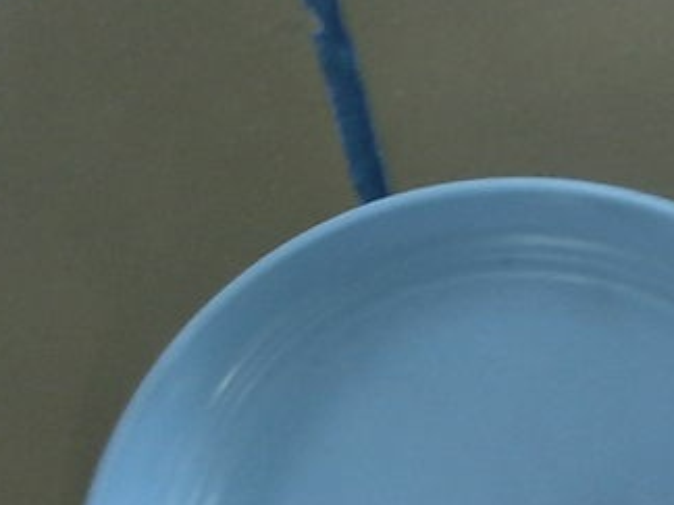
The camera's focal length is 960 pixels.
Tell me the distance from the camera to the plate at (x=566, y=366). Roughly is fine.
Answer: ~22 centimeters
